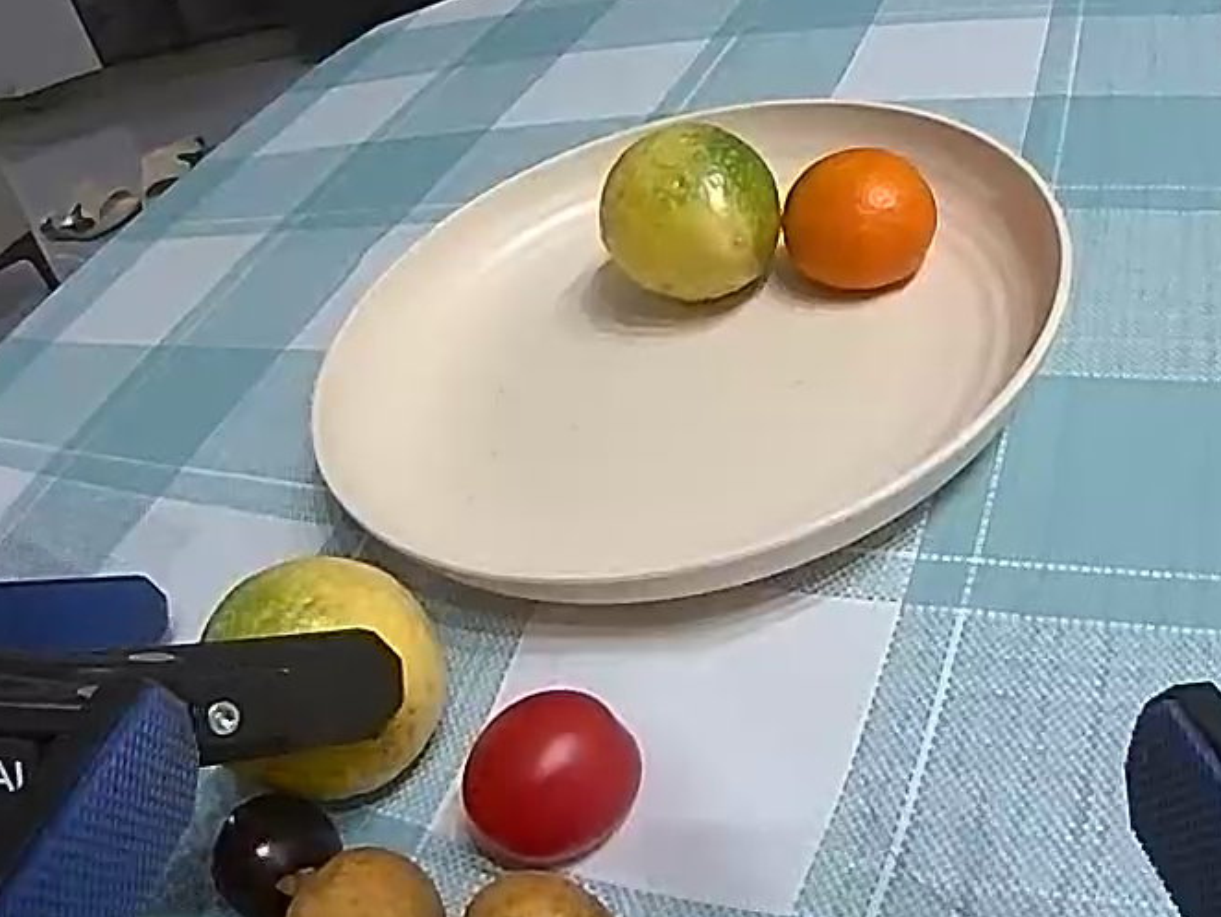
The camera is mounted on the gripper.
Q: For the orange at <860, 218> to end up at the cream plate at <537, 476>, does it shift right or left?
A: left
Q: Toward the orange at <860, 218>, how far does the yellow-green fruit at <688, 213> need to go in each camera direction: left/right, up/down, forward/back? (Unit: cm) Round it.
A: right by 4, down by 0, back by 0
Q: Is the measured width of the orange at <860, 218> above 2 cm? (Y/N)
A: Y
Q: From the yellow-green fruit at <688, 213>, which vertical direction in the image leads to the cream plate at <537, 476>? Say up or down.
A: down
